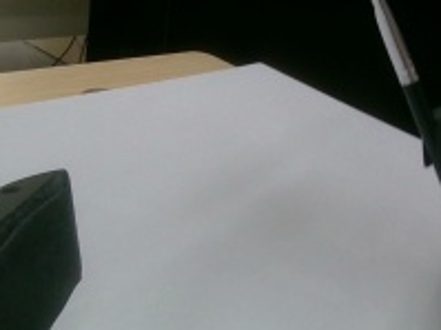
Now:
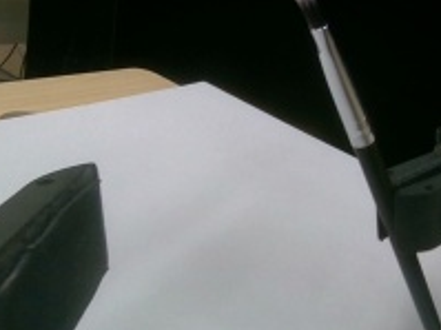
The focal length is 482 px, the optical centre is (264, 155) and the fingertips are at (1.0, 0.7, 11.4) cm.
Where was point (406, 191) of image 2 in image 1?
out of view
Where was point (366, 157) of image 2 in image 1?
[411, 94]
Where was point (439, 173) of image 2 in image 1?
out of view
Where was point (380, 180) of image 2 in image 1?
[425, 116]
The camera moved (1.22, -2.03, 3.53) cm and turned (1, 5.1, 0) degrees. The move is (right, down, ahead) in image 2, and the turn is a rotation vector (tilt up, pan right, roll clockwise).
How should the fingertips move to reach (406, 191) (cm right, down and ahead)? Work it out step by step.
Match in image 1: out of view, so can't triangulate
Estimated depth ≈ 16.5 cm
Right of the camera = (x - centre x) × depth / focal length = (406 - 264) × 16.5 / 482 = 4.9 cm
Down from the camera = (y - centre y) × depth / focal length = (191 - 155) × 16.5 / 482 = 1.2 cm
From the fingertips = (right, down, depth) - fingertips = (4.9, 1.2, 16.5) - (1.0, 0.7, 11.4) = (3.9, 0.5, 5.1) cm
Would the fingertips close on that exact spot? no
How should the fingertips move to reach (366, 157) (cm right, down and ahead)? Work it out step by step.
Match in image 1: (411, 94)
Lens distortion: small
Corrected for the turn = (411, 94) rotated by (-1, -5.1, 0) degrees = (365, 104)
Shift in y = 104 - 157 = -53 px
Pixels from centre = 104 - 155 = -51 px
Depth = (focal length × move down - pixels from centre × move ahead) / shift = (482 × (-2.03) - (-51) × 3.53) / (-53) = (-978.46 - (-180.03)) / (-53) = -798.43 / (-53) = 15.1 cm
Right of the camera = (x - centre x) × depth / focal length = (366 - 264) × 15.1 / 482 = 3.2 cm
Down from the camera = (y - centre y) × depth / focal length = (157 - 155) × 15.1 / 482 = 0.1 cm
From the fingertips = (right, down, depth) - fingertips = (3.2, 0.1, 15.1) - (1.0, 0.7, 11.4) = (2.2, -0.6, 3.7) cm
Would the fingertips close on that exact spot? no
